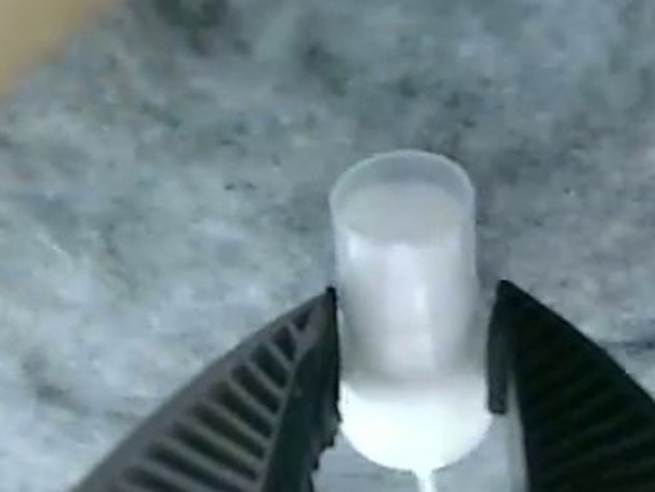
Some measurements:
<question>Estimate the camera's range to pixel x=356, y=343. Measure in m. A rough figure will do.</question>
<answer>~0.12 m</answer>
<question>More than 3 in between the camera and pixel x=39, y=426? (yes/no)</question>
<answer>yes</answer>
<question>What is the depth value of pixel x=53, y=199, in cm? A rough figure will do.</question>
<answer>~13 cm</answer>
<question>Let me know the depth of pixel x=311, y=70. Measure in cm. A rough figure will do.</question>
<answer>~11 cm</answer>
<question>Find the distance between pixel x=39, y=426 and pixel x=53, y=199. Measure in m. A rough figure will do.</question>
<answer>~0.05 m</answer>
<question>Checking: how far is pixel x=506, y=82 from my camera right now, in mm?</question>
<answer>~112 mm</answer>
